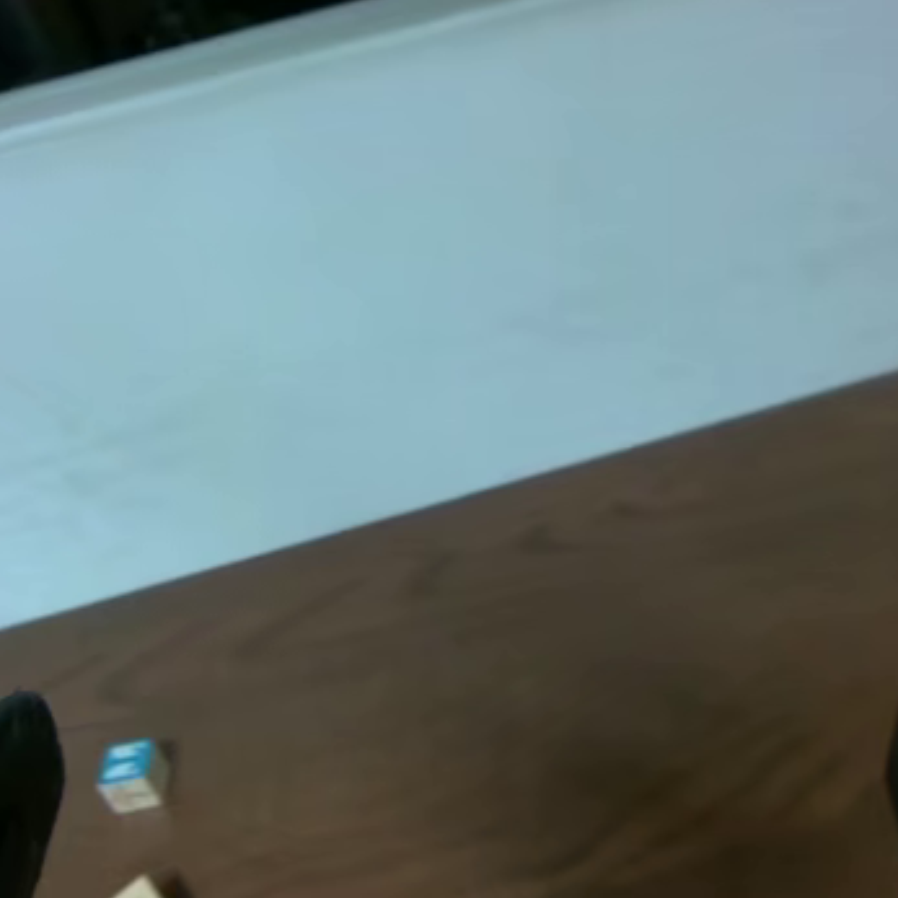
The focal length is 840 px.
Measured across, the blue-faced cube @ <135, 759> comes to 39 mm.
